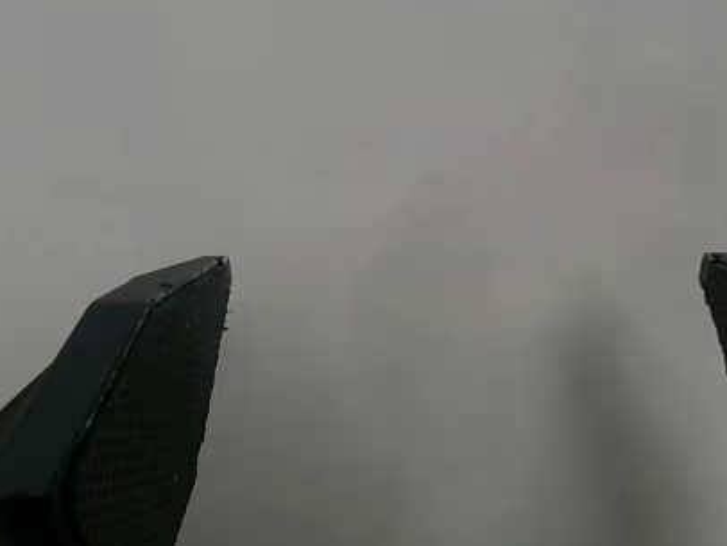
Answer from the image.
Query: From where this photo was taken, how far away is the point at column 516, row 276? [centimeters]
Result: 14.1 centimeters
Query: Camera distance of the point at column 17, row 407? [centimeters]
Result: 6.6 centimeters
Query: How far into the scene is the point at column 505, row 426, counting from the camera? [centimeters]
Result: 12.7 centimeters
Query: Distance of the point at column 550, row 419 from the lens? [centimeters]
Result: 12.7 centimeters
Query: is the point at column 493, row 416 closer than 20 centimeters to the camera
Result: yes
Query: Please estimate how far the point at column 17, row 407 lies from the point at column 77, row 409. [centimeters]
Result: 0.7 centimeters
